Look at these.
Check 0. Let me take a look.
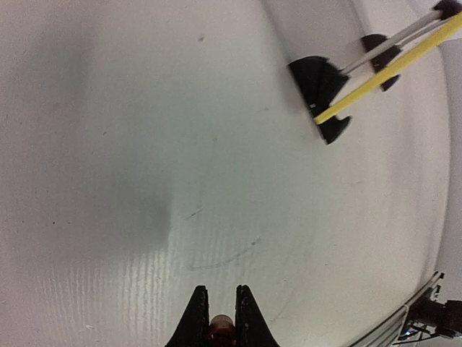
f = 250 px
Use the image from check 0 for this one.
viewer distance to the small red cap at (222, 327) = 7.0 centimeters
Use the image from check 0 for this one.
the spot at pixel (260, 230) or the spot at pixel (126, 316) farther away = The spot at pixel (260, 230)
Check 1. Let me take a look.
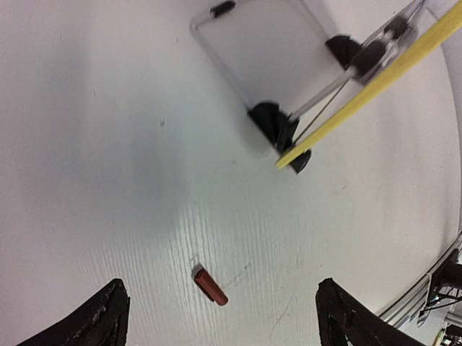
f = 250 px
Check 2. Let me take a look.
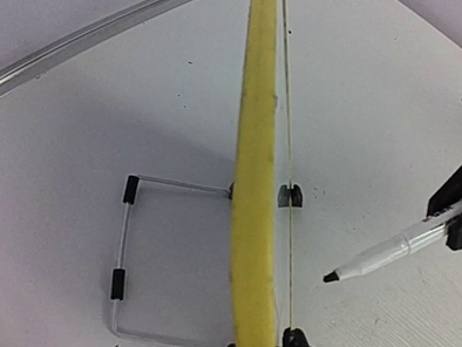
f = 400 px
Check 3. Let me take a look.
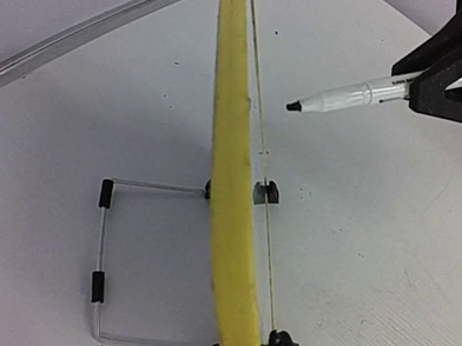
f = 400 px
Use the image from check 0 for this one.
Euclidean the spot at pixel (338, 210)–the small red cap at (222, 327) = 19.4 centimeters
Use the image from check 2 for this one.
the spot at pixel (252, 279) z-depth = 5.4 centimeters
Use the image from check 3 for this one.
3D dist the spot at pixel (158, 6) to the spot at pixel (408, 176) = 42.4 centimeters
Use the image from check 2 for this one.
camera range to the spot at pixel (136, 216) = 37.1 centimeters
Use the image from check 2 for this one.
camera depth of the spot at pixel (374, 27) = 61.6 centimeters
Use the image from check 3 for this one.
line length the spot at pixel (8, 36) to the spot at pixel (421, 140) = 56.6 centimeters
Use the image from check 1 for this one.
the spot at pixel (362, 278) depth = 29.1 centimeters
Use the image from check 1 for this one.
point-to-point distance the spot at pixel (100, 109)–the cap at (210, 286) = 17.9 centimeters
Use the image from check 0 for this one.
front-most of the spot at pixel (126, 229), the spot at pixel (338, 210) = The spot at pixel (126, 229)
